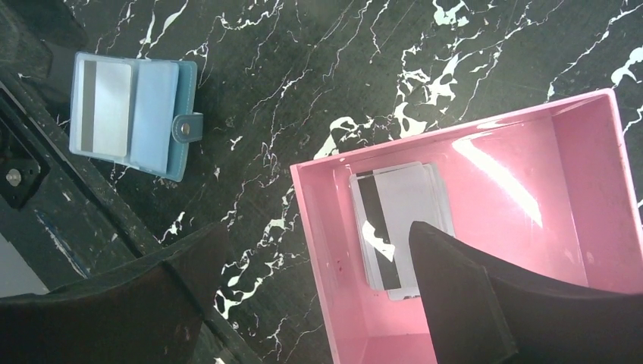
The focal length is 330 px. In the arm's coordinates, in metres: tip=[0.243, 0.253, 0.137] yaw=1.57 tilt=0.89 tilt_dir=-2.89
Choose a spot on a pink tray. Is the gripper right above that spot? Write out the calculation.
Pink tray: pixel (318, 228)
Going straight down, the gripper lands at: (351, 205)
Gap right in the picture ≈ -0.012 m
Gap up in the picture ≈ -0.012 m
Picture right, in the arm's axes = (cos(yaw), sin(yaw)) = (cos(1.57), sin(1.57)) = (0.001, 1.000)
Picture up, in the arm's axes = (-sin(yaw), cos(yaw)) = (-1.000, 0.001)
Move = gap right × picture right + gap up × picture up = -0.012 × (0.001, 1.000) + (-0.012) × (-1.000, 0.001) = (0.012, -0.012) m
New position = tip + move = (0.243, 0.253) + (0.012, -0.012) = (0.255, 0.241) m
Length of the move = √(0.012² + (-0.012)²) = 0.017 m
Lined up (within 0.02 m)? 0.017 < 0.02, so yes
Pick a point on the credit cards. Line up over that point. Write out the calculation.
Credit cards: pixel (398, 223)
Going straight down, the gripper lands at: (351, 205)
Gap right in the picture ≈ 0.036 m
Gap up in the picture ≈ -0.013 m
Picture right, in the arm's axes = (cos(yaw), sin(yaw)) = (cos(1.57), sin(1.57)) = (0.001, 1.000)
Picture up, in the arm's axes = (-sin(yaw), cos(yaw)) = (-1.000, 0.001)
Move = gap right × picture right + gap up × picture up = 0.036 × (0.001, 1.000) + (-0.013) × (-1.000, 0.001) = (0.013, 0.036) m
New position = tip + move = (0.243, 0.253) + (0.013, 0.036) = (0.256, 0.289) m
Length of the move = √(0.013² + 0.036²) = 0.038 m
Lined up to begin with (within 0.02 m)? 0.038 ≥ 0.02, so no
